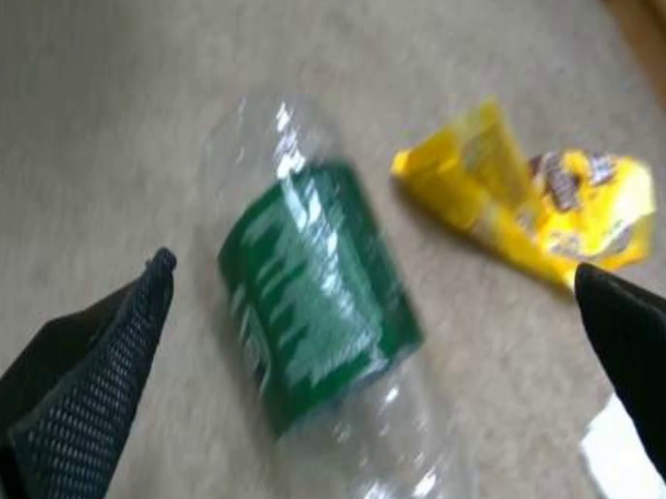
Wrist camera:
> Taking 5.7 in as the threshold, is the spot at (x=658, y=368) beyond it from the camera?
No.
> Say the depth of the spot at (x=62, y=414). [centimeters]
7.4 cm.
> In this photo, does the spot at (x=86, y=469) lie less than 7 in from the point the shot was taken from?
Yes.
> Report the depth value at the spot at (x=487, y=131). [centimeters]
25.2 cm.
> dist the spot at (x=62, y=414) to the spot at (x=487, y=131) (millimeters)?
228 mm.
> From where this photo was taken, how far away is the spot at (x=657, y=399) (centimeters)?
8.9 cm.
